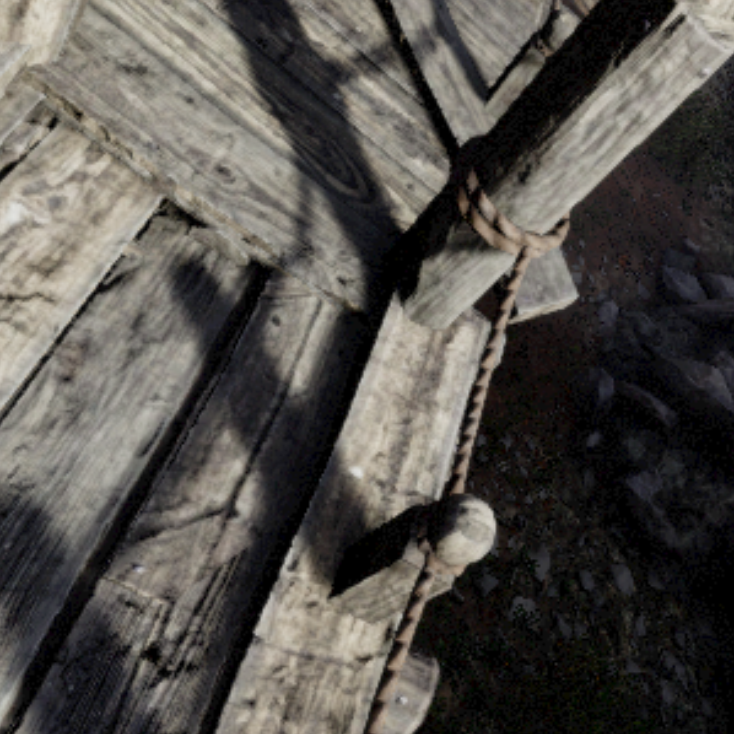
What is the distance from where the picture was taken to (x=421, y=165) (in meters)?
4.01

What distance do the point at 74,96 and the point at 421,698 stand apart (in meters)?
2.54

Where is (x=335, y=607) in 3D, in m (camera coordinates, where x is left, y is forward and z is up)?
(0.11, 2.78, -0.79)

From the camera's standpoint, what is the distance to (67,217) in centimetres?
288

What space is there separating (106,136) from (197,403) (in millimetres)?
1075

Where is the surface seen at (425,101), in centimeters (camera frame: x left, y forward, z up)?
(-33, 421, 149)

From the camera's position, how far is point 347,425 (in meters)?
3.04

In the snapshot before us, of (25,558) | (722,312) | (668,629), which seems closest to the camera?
(25,558)

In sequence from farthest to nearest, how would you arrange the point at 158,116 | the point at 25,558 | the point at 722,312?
the point at 722,312, the point at 158,116, the point at 25,558

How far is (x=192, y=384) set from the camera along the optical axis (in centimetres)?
294

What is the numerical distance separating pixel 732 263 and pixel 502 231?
8.06 m

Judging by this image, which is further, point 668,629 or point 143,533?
point 668,629

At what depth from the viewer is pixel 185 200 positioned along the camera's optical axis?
3.08 meters

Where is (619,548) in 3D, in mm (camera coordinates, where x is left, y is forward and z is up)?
(-2141, 6872, -1486)

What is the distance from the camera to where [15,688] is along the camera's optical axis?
2.31m

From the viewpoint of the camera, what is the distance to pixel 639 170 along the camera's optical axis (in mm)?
9312

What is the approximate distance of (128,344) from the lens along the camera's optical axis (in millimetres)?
2881

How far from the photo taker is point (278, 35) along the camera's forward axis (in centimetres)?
371

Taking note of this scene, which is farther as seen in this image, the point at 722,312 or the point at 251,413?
the point at 722,312

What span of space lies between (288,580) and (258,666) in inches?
10.8

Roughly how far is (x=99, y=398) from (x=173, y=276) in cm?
60

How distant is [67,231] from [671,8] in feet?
7.10

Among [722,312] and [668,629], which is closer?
[668,629]
